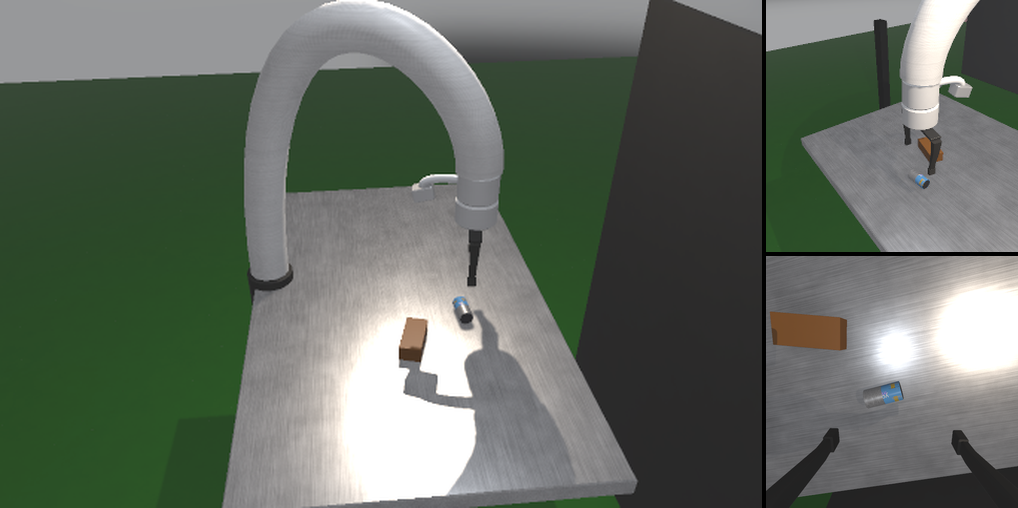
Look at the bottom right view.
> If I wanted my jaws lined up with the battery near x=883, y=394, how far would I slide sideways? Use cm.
left: 1.6 cm
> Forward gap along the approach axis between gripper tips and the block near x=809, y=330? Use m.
0.069 m
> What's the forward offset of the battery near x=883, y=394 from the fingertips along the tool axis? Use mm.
69 mm
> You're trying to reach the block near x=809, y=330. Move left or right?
left
